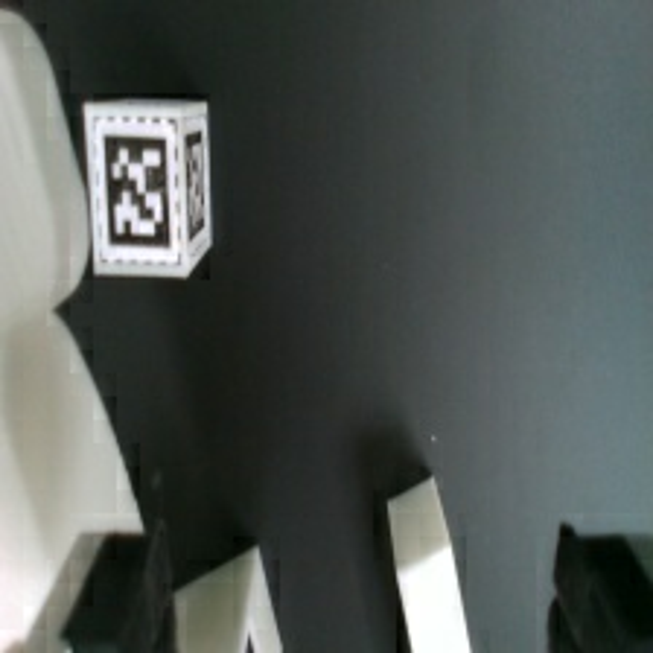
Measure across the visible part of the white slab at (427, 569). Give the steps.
Physical span: about 2.0 cm
Edge pixels: (397, 575), (454, 564)
Span in pixels = sqrt((454 - 397)^2 + (575 - 564)^2) = 58 px
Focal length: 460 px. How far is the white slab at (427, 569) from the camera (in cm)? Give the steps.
Depth = focal length * physical span / span in pixels = 460 * 2.0 / 58 = 15.9 cm
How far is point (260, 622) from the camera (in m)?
0.191
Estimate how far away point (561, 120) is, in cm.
17.1
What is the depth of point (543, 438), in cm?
19.0
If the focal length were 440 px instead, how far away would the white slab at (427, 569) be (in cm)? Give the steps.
Depth = focal length * physical span / span in pixels = 440 * 2.0 / 58 = 15.2 cm
